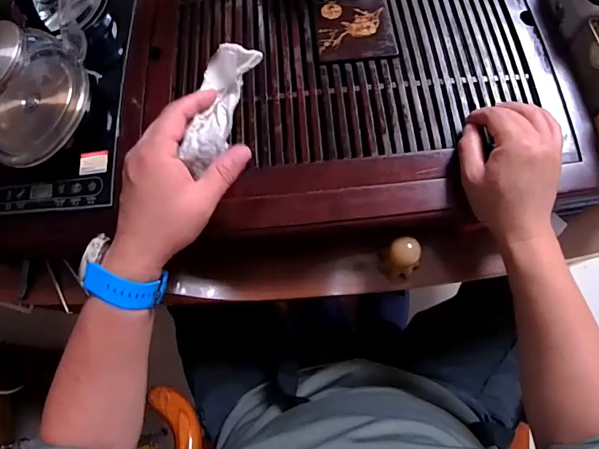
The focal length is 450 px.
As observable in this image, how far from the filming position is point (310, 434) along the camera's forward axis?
38.6 centimetres

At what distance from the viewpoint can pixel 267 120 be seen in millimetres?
442

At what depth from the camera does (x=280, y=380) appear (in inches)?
21.96

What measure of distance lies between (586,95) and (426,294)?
82.0cm

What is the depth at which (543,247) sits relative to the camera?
1.127 feet

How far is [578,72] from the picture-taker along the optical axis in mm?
417

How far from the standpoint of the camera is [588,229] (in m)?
0.448

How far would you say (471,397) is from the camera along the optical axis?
0.543 m

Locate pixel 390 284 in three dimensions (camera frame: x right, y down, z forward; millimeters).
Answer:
(96, 65, 468)

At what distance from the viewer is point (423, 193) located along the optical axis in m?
0.390

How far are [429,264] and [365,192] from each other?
0.156 m

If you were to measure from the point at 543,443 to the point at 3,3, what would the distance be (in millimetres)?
723

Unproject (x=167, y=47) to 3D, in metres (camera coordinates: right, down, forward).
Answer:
(-0.155, -0.201, 0.471)

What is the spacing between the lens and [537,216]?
34.2 cm

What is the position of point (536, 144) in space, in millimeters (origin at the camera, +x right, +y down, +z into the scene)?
(196, -61, 328)
